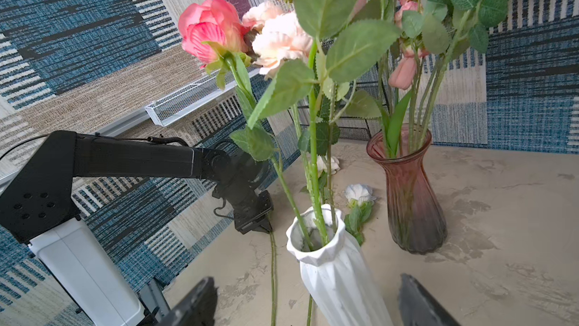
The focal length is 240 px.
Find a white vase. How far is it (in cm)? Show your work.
Position in the image: (334, 269)
Opposite edges: (316, 303), (372, 276)
Apparent span = sqrt((372 - 316)^2 + (303 - 276)^2) = 62 px
Actual span ≈ 7.2 cm
Distance = focal length * actual span / apparent span = 240 * 7.2 / 62 = 27.9 cm
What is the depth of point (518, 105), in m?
0.54
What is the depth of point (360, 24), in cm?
14.6
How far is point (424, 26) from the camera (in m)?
0.33
